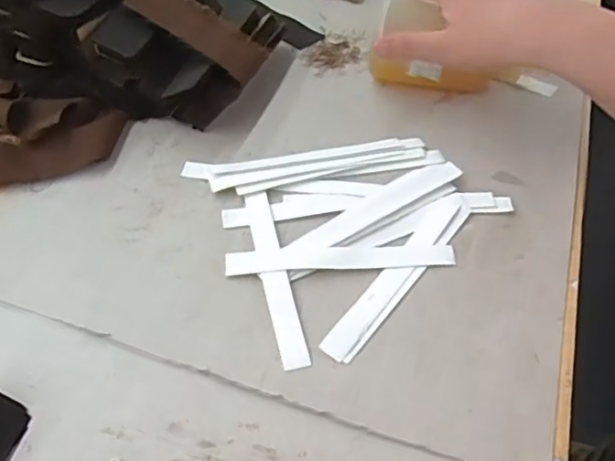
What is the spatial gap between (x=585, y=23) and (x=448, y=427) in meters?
0.254

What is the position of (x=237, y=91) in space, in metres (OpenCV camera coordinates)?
(-0.053, -0.104, 0.440)

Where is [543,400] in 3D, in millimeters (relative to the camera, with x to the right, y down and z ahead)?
(122, 88, 304)

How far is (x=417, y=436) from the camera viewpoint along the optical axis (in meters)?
0.291

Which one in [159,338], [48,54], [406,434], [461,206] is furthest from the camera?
[48,54]

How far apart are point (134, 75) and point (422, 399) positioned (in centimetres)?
30.0

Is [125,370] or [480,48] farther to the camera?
[480,48]

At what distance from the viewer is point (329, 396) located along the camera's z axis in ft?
0.997

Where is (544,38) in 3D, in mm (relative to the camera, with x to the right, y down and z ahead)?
(148, -120, 367)

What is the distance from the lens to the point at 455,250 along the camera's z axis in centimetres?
36.8

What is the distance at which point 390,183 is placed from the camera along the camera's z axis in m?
0.408

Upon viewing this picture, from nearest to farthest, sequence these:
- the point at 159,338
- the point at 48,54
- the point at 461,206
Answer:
1. the point at 159,338
2. the point at 461,206
3. the point at 48,54

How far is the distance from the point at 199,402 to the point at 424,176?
0.218 meters

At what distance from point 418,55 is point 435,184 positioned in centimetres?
10.3

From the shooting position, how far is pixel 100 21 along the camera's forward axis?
1.381 ft

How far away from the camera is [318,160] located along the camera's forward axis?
16.43 inches

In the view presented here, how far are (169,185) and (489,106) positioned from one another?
258 mm

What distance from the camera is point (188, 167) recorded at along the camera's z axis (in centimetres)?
41.8

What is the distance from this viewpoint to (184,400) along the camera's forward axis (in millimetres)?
303

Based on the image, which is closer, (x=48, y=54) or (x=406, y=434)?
(x=406, y=434)

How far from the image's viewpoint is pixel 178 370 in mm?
315

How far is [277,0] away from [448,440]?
44.6cm
